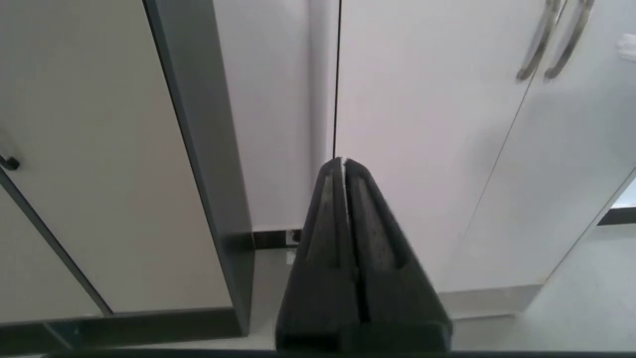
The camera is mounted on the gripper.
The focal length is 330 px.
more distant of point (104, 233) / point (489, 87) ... point (104, 233)
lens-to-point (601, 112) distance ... 44.9cm
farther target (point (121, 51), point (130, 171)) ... point (130, 171)
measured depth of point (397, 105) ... 43.2cm
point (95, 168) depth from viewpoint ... 46.5cm
